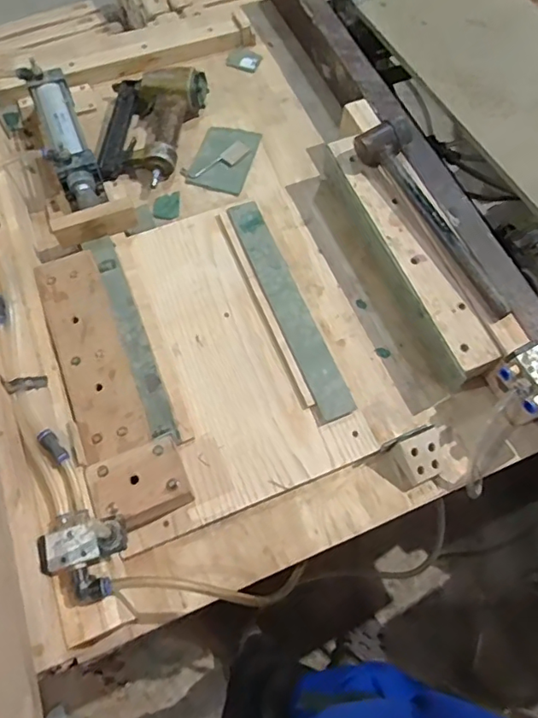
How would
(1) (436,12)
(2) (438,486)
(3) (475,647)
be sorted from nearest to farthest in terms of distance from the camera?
(2) (438,486)
(1) (436,12)
(3) (475,647)

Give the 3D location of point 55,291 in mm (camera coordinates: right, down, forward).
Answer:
(-279, -89, 688)

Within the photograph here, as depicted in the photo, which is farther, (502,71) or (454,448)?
(502,71)

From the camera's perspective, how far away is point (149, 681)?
1.31 meters

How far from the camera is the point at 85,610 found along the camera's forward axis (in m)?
0.55

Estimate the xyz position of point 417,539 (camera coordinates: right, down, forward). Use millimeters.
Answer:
(387, 468, 1426)

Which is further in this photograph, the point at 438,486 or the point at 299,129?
the point at 299,129

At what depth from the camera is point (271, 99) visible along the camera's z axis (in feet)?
2.99

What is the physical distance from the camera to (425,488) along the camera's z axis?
2.233 feet

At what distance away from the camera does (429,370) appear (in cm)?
73.7

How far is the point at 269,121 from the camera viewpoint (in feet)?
2.95

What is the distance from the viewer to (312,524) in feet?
2.17

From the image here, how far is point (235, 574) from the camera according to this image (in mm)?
647

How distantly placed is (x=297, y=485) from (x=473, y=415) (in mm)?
256

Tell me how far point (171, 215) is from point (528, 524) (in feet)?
3.94

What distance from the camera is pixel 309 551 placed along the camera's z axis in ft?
2.14

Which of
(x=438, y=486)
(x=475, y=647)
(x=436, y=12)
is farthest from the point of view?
(x=475, y=647)

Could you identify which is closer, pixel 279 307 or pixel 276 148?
pixel 279 307

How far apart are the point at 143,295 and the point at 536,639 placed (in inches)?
46.44

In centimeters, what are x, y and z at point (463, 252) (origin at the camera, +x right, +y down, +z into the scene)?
(26.0, -14.4, 69.8)

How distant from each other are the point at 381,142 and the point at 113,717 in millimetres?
1351

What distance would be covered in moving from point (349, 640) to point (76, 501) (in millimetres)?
995

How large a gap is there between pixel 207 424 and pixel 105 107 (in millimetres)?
607
